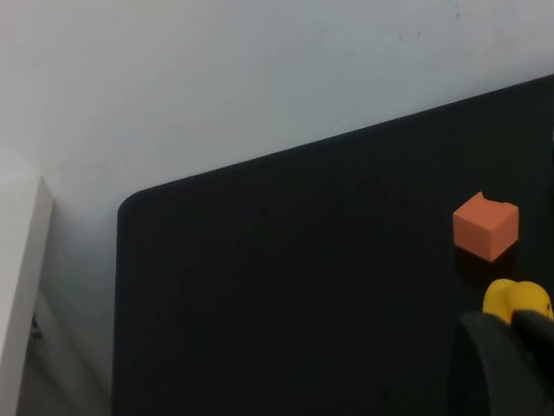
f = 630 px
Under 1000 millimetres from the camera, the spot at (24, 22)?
yes

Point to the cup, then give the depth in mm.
not found

